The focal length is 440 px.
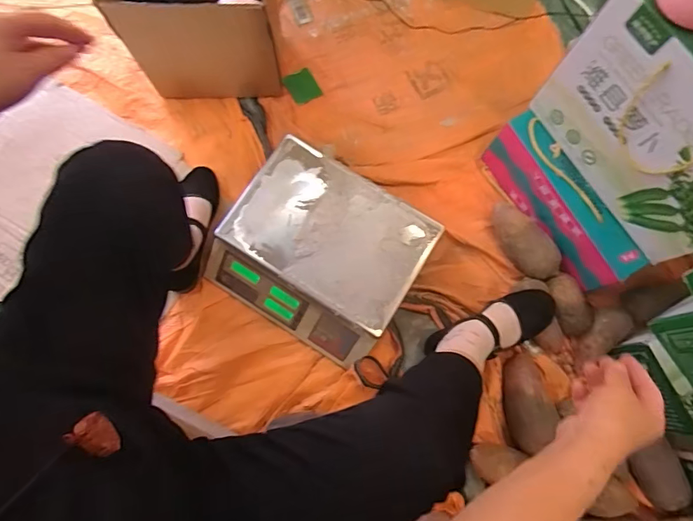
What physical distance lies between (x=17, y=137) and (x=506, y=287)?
3.413 feet

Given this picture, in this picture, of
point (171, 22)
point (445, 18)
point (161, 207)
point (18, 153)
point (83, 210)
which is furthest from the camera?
point (445, 18)

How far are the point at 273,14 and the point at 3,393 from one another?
84.8cm

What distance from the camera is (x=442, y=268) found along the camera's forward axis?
0.866m

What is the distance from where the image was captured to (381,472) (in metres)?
0.418

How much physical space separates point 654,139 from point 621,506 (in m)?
0.580

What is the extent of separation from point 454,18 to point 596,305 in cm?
70.4

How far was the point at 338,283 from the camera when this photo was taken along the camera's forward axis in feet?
2.466

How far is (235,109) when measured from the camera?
92.9 cm

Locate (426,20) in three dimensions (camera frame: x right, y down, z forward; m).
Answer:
(0.183, -0.551, 1.016)

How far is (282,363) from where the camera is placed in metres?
0.814

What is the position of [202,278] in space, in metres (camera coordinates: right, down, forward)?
(-0.277, 0.034, 0.850)

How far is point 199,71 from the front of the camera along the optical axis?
851 millimetres

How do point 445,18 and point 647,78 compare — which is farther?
point 445,18

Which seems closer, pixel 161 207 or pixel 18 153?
pixel 161 207

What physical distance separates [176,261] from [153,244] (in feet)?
0.122

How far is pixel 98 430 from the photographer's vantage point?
0.331m

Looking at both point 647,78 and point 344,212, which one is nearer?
point 647,78

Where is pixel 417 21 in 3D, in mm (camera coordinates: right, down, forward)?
(164, -550, 1017)

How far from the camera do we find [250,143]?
893mm

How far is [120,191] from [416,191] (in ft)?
1.840

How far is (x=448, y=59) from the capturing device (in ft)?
3.248

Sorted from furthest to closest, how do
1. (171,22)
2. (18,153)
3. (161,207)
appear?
(18,153)
(171,22)
(161,207)
